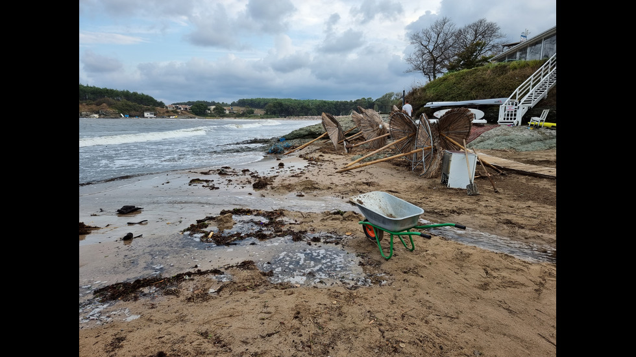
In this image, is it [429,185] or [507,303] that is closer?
[507,303]

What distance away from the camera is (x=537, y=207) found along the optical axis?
6.72 m

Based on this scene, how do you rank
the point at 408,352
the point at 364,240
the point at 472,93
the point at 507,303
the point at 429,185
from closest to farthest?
the point at 408,352
the point at 507,303
the point at 364,240
the point at 429,185
the point at 472,93

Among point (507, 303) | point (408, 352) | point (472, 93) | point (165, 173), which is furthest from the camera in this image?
point (472, 93)

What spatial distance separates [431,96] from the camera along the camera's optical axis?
27.5 meters

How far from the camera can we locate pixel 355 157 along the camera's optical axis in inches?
572

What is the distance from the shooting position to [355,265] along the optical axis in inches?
169

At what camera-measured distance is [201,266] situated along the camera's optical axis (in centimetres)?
432

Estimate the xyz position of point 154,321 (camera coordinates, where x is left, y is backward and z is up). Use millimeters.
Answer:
(1686, -3092, -1475)

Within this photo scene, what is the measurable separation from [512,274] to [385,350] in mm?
2384

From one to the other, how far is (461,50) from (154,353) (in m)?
42.8

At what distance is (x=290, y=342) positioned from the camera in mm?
2777

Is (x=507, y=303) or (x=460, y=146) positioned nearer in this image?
(x=507, y=303)

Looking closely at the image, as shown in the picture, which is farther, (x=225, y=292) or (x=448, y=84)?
(x=448, y=84)

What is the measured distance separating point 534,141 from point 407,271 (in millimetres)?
14734

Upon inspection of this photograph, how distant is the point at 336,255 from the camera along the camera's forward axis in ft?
15.1

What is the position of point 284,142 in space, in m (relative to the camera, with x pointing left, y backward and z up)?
(2.41, -21.56, 2.62)

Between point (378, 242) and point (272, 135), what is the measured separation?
1145 inches

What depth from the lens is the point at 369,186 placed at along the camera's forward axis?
29.2 ft

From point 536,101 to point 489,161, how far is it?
35.2ft

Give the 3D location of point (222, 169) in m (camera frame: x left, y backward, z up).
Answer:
(3.87, -12.09, 0.37)

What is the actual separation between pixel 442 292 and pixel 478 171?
7.70 meters

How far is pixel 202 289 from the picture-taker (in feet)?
12.1
